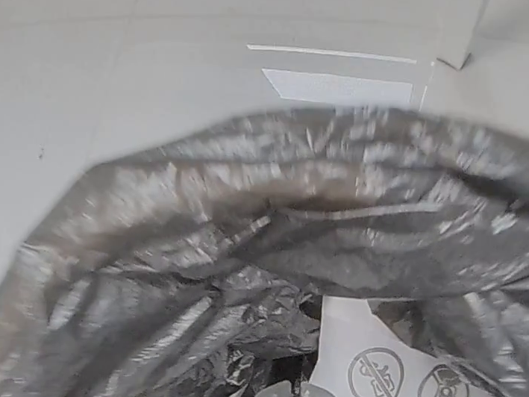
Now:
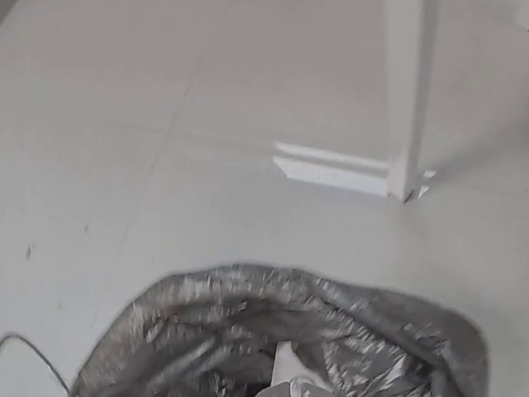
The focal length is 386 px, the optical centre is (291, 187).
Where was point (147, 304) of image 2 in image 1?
[49, 242]
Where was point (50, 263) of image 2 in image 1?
[5, 205]
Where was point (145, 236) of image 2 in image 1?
[113, 151]
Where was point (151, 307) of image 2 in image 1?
[55, 250]
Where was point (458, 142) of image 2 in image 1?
out of view
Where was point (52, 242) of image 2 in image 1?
[5, 180]
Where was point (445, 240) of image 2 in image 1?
[521, 117]
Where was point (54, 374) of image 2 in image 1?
hidden
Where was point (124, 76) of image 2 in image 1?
out of view
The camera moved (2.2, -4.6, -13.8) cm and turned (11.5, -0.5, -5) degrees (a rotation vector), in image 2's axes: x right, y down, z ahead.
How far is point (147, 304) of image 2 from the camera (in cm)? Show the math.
In image 1: (49, 242)
Lens distortion: too large to triangulate
Estimated depth ≈ 23.6 cm
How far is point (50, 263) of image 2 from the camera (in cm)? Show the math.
In image 1: (5, 205)
Lens distortion: too large to triangulate
Estimated depth ≈ 56.4 cm
